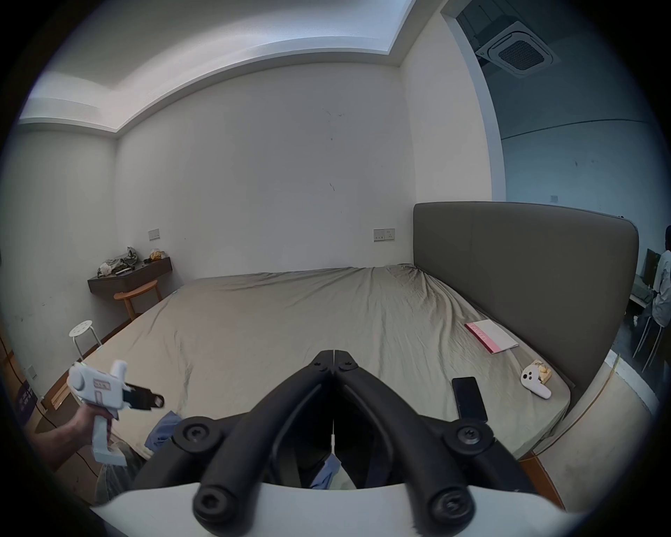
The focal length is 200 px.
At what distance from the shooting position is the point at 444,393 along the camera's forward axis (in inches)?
16.58

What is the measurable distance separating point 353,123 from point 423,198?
0.808 meters

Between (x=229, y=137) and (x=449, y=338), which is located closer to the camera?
(x=449, y=338)

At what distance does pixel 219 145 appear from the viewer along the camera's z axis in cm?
127.2

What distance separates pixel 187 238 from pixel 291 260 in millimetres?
1018

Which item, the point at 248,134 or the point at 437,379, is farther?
the point at 248,134

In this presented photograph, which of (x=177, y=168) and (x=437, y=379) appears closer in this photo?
(x=437, y=379)

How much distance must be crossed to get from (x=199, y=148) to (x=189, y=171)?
226mm

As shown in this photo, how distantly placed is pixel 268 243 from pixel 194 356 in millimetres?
1078

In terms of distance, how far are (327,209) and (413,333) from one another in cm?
111.1

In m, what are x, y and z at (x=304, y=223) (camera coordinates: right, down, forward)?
(-0.244, -0.349, 1.502)

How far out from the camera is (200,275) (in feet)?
5.147

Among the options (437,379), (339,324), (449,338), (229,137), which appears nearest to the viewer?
(437,379)

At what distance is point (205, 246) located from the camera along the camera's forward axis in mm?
1501

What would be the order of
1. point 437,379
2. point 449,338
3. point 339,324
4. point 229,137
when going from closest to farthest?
point 437,379
point 449,338
point 339,324
point 229,137

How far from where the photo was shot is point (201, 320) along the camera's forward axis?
2.853 feet

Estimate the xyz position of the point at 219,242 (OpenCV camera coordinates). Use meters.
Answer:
(-0.985, -0.225, 1.500)

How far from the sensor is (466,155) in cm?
79.1

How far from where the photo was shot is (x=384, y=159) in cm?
138.5

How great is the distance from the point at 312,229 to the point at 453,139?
3.840ft

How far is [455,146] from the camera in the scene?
860mm

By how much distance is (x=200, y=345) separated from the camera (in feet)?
2.186

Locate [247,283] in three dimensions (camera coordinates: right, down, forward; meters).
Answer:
(-0.659, 0.105, 1.392)
